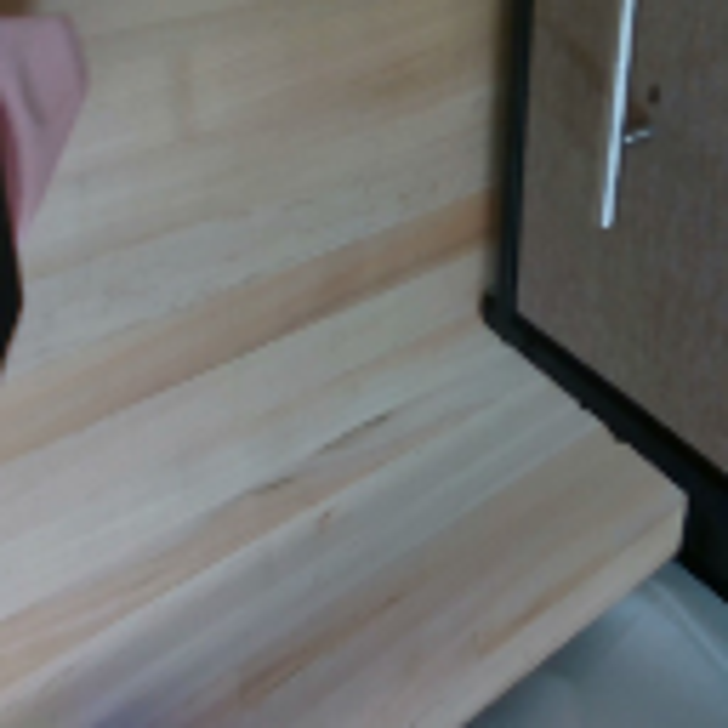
* **point (543, 491) compared to the silver bar handle, nearer:** The silver bar handle.
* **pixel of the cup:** Not in frame.
